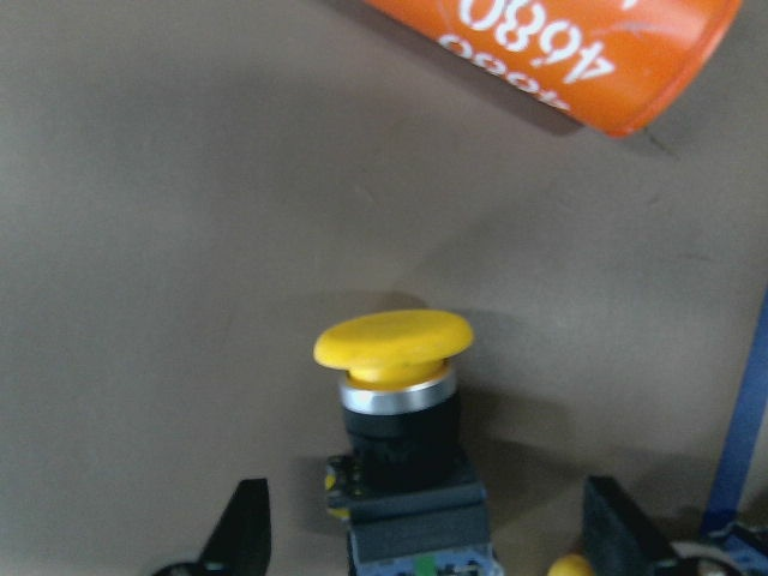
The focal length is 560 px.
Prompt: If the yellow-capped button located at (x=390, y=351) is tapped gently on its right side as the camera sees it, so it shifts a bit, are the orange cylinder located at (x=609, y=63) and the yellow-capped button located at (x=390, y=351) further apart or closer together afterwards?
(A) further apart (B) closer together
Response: (A)

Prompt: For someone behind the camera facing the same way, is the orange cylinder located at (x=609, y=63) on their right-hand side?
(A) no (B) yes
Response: (B)

